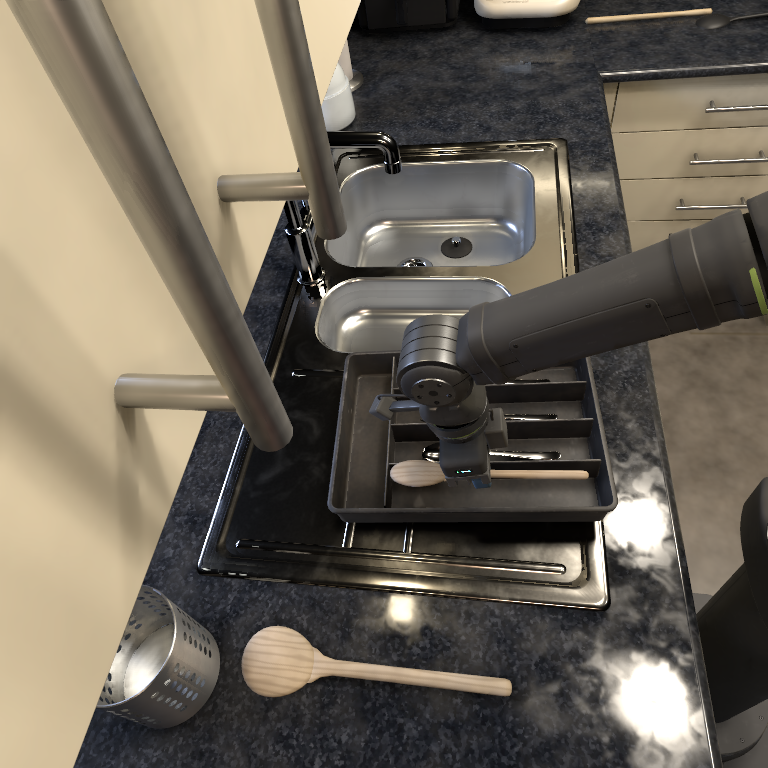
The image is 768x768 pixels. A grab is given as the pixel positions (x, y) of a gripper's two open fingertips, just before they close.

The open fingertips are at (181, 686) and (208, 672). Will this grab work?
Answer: No

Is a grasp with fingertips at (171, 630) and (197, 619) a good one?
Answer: Yes

